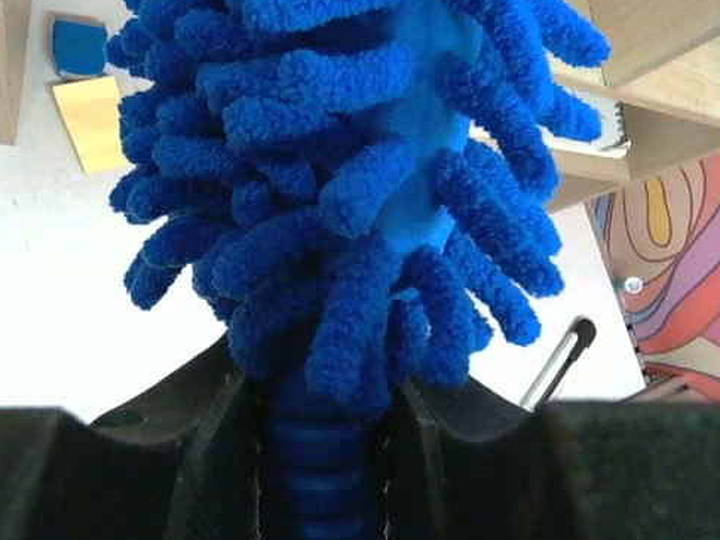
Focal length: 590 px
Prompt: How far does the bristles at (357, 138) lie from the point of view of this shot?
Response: roughly 3.5 in

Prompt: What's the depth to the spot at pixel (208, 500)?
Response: roughly 2.6 in

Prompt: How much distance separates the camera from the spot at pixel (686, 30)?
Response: roughly 13.9 in

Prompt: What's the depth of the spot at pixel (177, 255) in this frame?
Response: roughly 4.0 in

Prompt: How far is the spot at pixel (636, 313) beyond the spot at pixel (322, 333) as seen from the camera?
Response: roughly 28.4 in

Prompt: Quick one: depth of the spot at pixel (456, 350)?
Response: roughly 3.6 in

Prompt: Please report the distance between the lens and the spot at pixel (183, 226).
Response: roughly 4.0 in

